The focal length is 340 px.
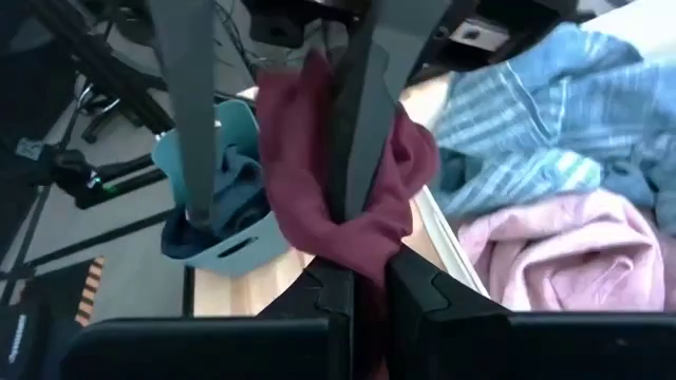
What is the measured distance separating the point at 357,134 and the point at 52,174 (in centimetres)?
77.4

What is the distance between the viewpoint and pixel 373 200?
0.105 m

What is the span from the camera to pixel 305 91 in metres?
0.114

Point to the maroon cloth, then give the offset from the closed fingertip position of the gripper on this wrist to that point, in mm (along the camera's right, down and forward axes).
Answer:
[296,174], offset (-23, -23, -3)

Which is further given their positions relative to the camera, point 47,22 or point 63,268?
point 63,268

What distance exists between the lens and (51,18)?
449 millimetres

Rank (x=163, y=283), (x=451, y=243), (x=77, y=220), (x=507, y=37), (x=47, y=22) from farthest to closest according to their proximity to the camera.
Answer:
(x=77, y=220)
(x=163, y=283)
(x=47, y=22)
(x=451, y=243)
(x=507, y=37)

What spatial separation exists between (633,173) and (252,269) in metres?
0.486

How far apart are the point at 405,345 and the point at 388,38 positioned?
0.083m

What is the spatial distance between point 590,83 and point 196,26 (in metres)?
0.372

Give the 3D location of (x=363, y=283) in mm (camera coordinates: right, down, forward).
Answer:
(7, 23, 83)

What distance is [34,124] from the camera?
7.880ft

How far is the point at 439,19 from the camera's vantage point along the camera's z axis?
4.11 inches

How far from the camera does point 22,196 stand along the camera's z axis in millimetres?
2061

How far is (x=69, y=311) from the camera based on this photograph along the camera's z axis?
5.126 feet

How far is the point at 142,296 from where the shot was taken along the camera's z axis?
1543mm

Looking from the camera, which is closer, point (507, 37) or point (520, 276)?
point (507, 37)

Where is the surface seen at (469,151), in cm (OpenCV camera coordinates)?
(12.8, -3.5, 32.9)
